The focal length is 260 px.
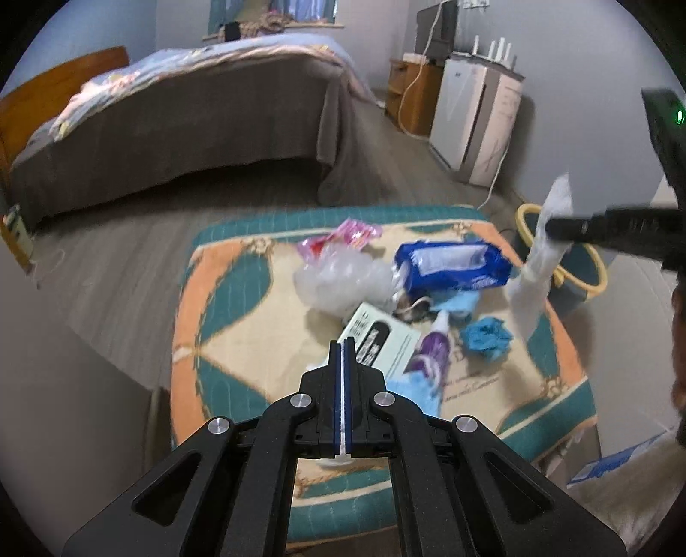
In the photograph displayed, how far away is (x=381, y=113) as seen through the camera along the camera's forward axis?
1.839 meters

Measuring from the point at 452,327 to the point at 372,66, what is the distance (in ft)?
10.825

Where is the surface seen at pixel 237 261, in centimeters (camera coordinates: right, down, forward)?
(-14.5, -2.9, 33.7)

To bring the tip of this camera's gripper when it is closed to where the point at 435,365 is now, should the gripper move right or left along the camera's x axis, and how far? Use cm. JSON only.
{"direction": "right", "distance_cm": 7.9}

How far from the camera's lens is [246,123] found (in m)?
0.658

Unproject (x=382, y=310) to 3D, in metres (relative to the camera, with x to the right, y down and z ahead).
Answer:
(0.045, 0.032, 0.305)

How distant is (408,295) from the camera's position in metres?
0.319

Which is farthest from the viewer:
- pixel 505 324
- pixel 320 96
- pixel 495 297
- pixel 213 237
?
pixel 320 96

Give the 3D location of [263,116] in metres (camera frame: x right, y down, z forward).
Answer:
(-0.239, -0.496, 0.649)

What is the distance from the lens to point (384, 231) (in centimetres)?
39.7

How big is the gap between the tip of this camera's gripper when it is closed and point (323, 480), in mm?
150

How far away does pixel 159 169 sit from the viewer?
718mm

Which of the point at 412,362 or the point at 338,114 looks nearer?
the point at 412,362

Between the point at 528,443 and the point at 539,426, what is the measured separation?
0.085 ft

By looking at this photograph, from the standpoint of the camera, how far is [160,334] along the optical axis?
49.7 cm

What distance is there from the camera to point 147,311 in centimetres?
53.0

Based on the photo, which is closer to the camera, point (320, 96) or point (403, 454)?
point (403, 454)

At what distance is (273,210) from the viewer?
2.672 feet

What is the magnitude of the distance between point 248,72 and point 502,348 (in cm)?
87.6

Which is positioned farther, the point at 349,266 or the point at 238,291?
the point at 238,291

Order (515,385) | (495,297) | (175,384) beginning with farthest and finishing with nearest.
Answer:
(495,297) → (515,385) → (175,384)

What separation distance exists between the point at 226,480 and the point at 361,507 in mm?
189

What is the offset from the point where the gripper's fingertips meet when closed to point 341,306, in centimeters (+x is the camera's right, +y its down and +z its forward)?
(-0.2, -1.1, 14.5)

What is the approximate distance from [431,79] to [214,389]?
5.809 ft

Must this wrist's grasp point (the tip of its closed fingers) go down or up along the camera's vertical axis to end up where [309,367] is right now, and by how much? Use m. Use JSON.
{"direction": "down", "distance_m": 0.051}

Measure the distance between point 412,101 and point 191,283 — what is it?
5.402 ft

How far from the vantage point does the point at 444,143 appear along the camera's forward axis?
1109 mm
